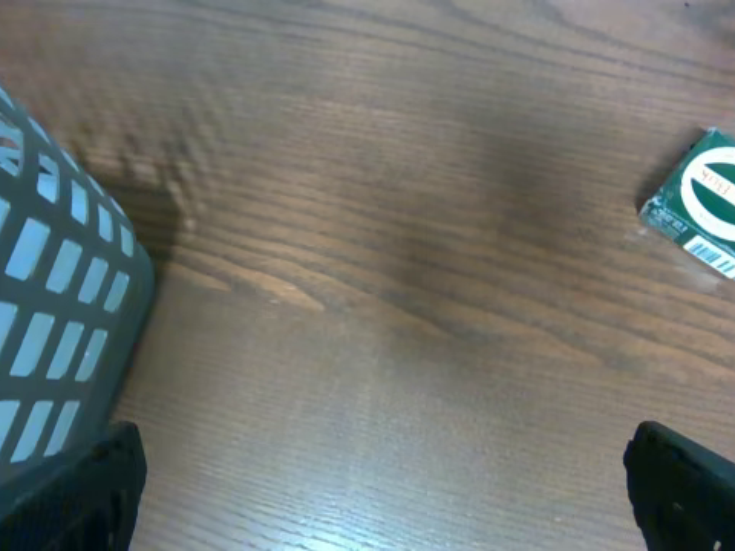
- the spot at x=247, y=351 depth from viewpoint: 30cm
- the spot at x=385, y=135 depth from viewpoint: 33cm
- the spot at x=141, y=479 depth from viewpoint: 10cm
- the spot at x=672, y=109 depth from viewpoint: 32cm
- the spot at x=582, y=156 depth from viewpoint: 31cm
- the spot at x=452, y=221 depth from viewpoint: 31cm
